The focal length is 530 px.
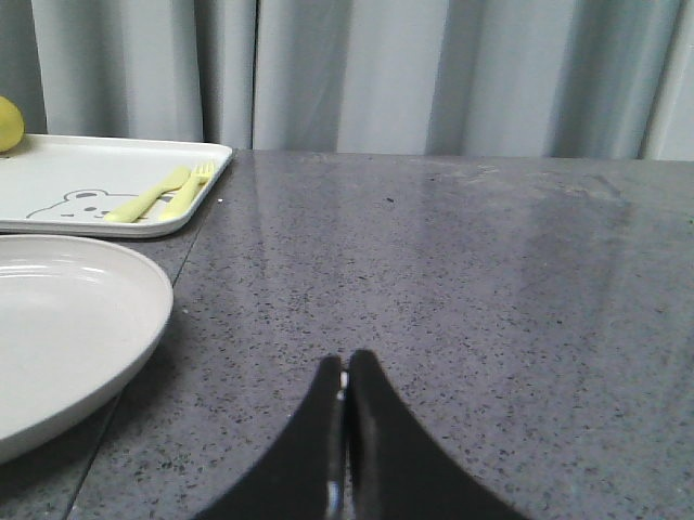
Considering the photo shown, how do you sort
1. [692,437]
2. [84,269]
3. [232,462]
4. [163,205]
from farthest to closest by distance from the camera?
[163,205] > [84,269] > [692,437] > [232,462]

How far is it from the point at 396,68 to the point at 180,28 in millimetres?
264

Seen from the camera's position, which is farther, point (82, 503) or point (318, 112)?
point (318, 112)

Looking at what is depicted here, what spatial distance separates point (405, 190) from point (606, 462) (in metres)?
0.373

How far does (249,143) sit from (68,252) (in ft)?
1.282

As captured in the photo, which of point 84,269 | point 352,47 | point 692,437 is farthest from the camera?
point 352,47

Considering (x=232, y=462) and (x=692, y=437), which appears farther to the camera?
(x=692, y=437)

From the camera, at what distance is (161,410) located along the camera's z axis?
9.37 inches

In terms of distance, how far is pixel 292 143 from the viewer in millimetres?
709

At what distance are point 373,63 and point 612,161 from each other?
1.137 feet

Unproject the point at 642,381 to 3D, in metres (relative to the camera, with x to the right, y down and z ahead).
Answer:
(0.153, 0.069, 0.275)

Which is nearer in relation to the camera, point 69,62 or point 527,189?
point 527,189

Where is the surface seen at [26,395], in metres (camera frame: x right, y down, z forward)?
(-0.141, 0.066, 0.240)

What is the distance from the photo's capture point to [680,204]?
1.843ft

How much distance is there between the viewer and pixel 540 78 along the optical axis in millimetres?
690

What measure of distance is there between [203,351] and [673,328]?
0.277 m

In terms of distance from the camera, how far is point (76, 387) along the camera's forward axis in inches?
9.63

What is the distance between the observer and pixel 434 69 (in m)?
0.676

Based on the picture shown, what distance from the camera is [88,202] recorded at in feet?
1.530

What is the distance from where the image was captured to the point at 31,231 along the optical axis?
0.399 metres

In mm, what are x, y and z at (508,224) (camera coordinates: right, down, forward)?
(148, -20, 480)

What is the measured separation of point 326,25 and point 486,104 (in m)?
0.231

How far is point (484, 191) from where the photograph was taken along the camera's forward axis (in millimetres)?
572
